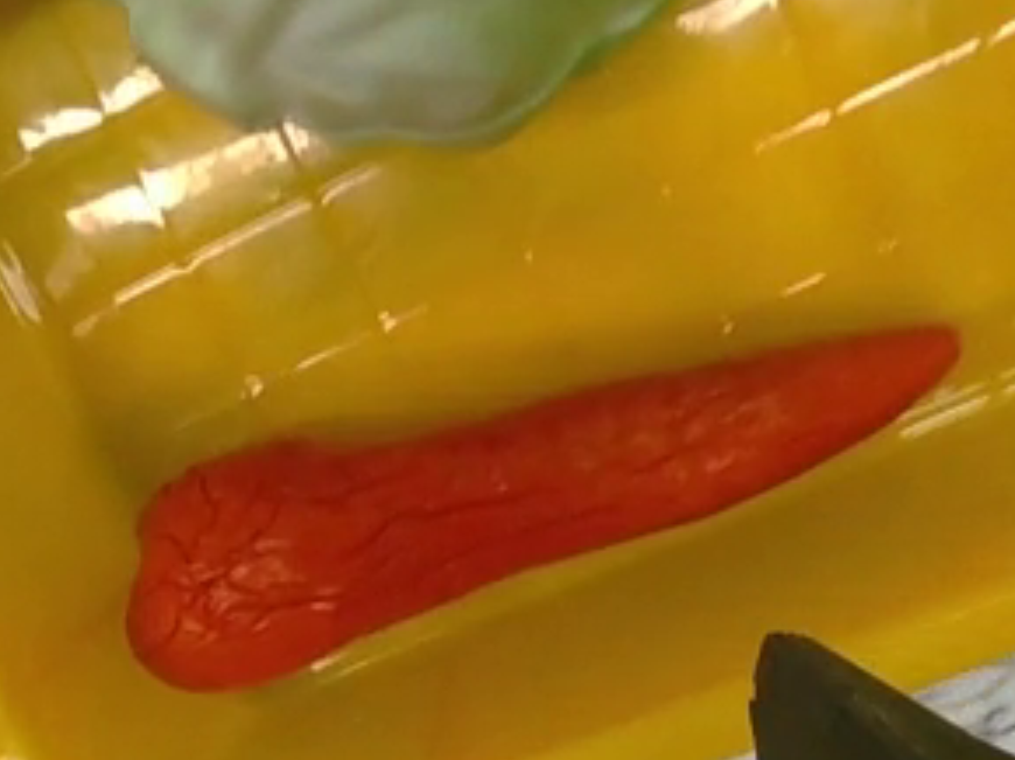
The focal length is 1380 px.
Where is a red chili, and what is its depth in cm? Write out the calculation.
Pixel: (288, 551)
Endpoints: (130, 607), (950, 333)
Apparent size = √((950 - 130)² + (607 - 333)²) = 865 px
True size ≈ 14.3 cm
Depth = focal length · true size / apparent size = 1380 · 14.3 / 865 = 22.8 cm
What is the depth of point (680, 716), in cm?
19.7
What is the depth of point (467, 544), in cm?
22.5
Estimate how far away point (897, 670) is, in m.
0.192
